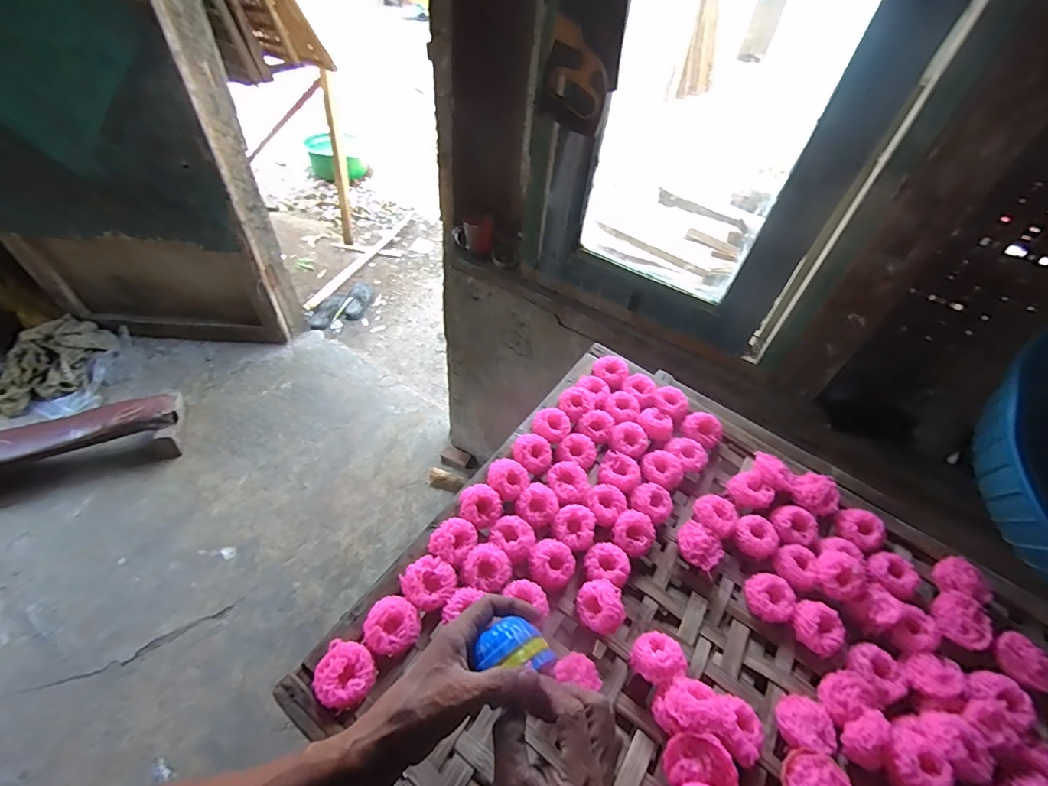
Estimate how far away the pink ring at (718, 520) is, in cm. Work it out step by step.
Edge pixels: (696, 499), (734, 529)
Real size ≈ 6.3 cm
Size in the image = √((734 − 696)² + (529 − 499)²) = 48 px
Focal length ≈ 460 px
Depth = focal length × real size ÷ size in the image = 460 × 6.3 ÷ 48 = 60.4 cm
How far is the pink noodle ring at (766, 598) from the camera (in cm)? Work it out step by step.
Edge pixels: (744, 597), (796, 597)
Real size ≈ 6.1 cm
Size in the image = 796 − 744 = 52 px
Depth = focal length × real size ÷ size in the image = 460 × 6.1 ÷ 52 = 54.0 cm
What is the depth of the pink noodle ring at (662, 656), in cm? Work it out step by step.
Edge pixels: (629, 661), (687, 661)
Real size ≈ 6.2 cm
Size in the image = 687 − 629 = 58 px
Depth = focal length × real size ÷ size in the image = 460 × 6.2 ÷ 58 = 49.2 cm
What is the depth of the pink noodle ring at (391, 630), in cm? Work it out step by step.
Edge pixels: (391, 595), (391, 658)
Real size ≈ 6.4 cm
Size in the image = 658 − 595 = 63 px
Depth = focal length × real size ÷ size in the image = 460 × 6.4 ÷ 63 = 46.7 cm
